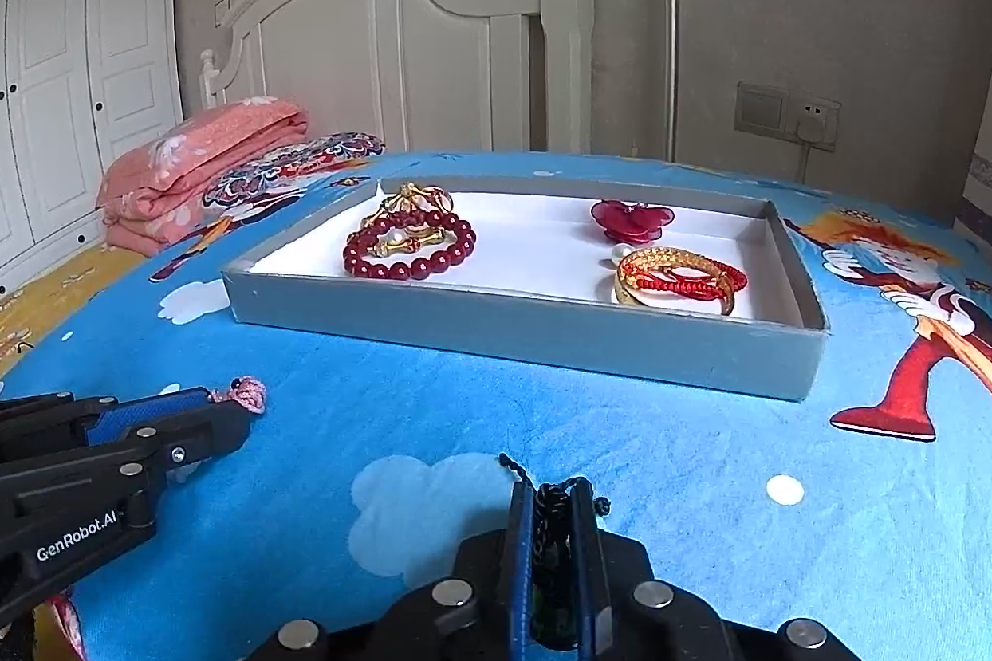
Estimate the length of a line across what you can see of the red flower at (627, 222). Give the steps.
Actual size ≈ 4.0 cm
Opposite edges: (593, 218), (662, 227)
Apparent size = sqrt((662 - 593)^2 + (227 - 218)^2) = 70 px
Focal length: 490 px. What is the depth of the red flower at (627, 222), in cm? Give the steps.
Depth = focal length * actual size / apparent size = 490 * 4.0 / 70 = 28.0 cm
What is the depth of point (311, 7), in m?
0.882
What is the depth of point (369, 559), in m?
0.125
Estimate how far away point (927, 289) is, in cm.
26.2
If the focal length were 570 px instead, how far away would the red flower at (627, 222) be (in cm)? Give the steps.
Depth = focal length * actual size / apparent size = 570 * 4.0 / 70 = 32.6 cm
